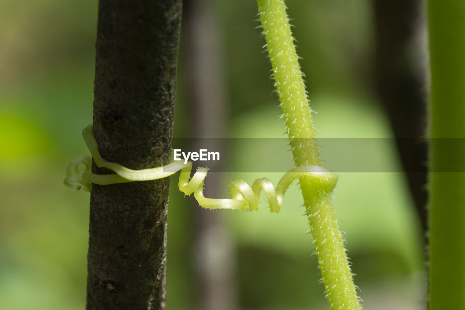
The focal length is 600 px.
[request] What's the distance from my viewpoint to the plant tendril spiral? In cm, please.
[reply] 9.2
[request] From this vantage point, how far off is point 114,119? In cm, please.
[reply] 7.9
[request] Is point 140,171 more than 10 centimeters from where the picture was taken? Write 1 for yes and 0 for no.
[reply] 0
